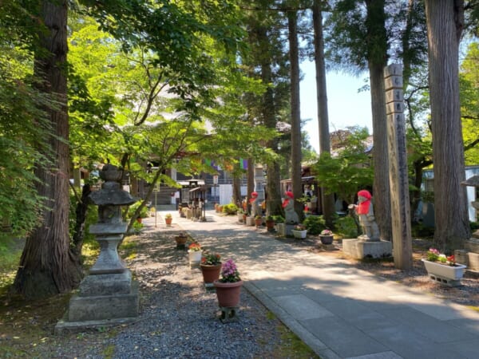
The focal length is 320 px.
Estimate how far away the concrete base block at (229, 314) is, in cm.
464.1
